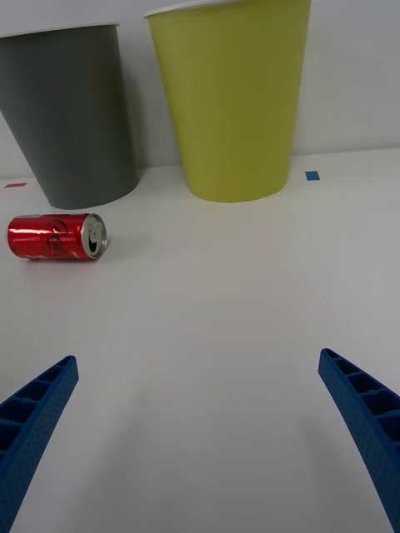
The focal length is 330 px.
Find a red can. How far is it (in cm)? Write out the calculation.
Pixel: (55, 236)
Edges: (57, 214), (57, 260)
Size in pixels = 260 − 214 = 46 px
Actual size ≈ 5.3 cm
Distance = focal length × actual size ÷ size in pixels = 330 × 5.3 ÷ 46 = 38.0 cm
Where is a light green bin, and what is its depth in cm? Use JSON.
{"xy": [233, 100], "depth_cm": 38.0}
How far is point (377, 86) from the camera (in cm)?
52.8
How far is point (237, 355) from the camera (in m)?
0.251
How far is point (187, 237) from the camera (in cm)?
40.3
